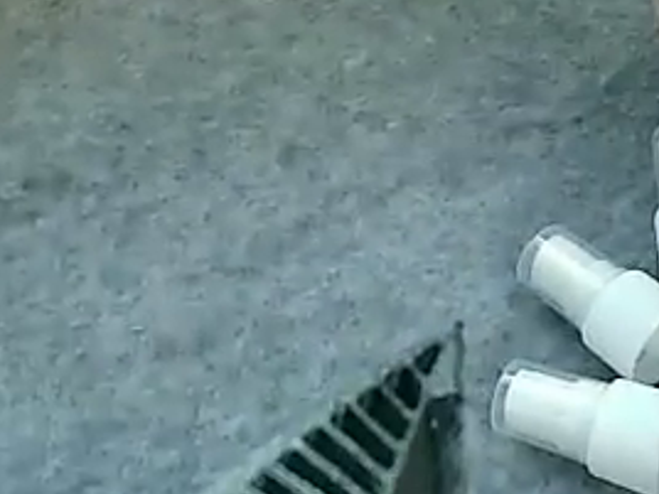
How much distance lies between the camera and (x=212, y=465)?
270mm

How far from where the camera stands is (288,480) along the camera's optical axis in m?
0.106

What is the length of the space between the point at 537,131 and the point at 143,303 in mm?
114

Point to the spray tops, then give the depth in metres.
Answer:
[625, 350], 0.242 metres

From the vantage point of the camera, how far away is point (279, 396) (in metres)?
0.275

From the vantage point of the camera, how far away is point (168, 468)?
10.70 inches

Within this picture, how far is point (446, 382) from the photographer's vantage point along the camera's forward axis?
0.121m

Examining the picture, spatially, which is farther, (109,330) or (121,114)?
(121,114)

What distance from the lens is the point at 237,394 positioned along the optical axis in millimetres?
278

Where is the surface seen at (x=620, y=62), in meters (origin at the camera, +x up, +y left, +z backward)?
(0.053, -0.083, -0.308)

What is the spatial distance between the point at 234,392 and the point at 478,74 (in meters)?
0.114

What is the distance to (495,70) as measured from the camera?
317mm

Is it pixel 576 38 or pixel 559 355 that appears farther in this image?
pixel 576 38

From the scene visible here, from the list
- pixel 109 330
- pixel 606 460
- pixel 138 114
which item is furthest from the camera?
pixel 138 114

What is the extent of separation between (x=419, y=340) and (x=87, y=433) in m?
0.083

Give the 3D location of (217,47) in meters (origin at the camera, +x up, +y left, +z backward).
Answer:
(0.061, 0.034, -0.346)

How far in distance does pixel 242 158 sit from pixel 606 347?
0.403 feet

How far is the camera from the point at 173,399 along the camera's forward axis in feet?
0.925
